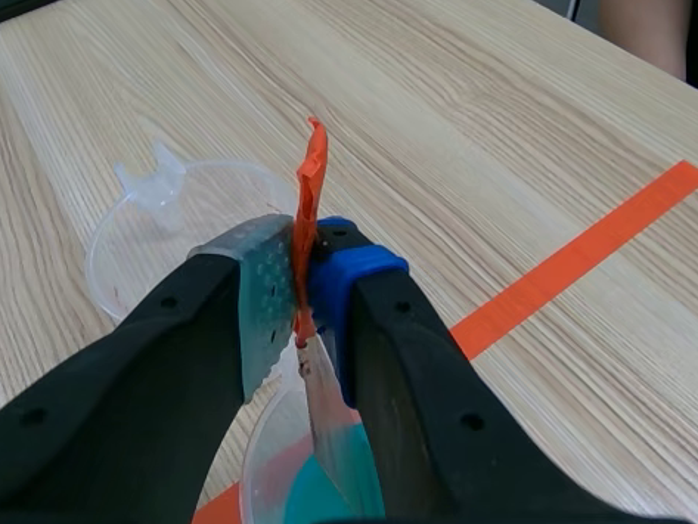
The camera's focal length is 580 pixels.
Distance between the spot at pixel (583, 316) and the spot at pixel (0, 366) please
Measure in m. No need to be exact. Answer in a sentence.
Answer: Measured in 3D, the distance from the spot at pixel (583, 316) to the spot at pixel (0, 366) is 0.32 meters.
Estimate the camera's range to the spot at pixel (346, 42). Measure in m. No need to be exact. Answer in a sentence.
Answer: The distance between the lens and the spot at pixel (346, 42) is 0.47 meters.
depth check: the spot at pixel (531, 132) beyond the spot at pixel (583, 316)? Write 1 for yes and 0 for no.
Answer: 1
